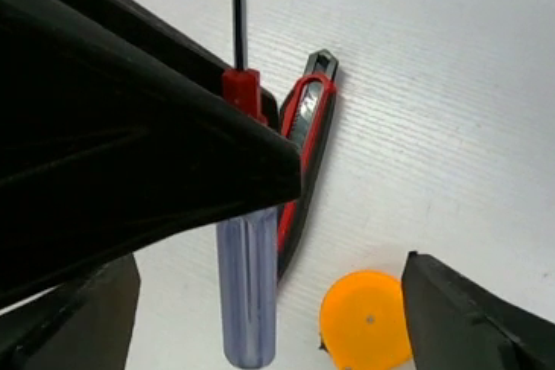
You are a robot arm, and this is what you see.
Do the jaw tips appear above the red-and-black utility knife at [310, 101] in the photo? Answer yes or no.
no
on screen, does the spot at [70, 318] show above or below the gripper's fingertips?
below
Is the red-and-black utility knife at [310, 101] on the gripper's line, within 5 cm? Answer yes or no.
no
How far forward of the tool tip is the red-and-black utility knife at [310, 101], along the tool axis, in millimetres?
199
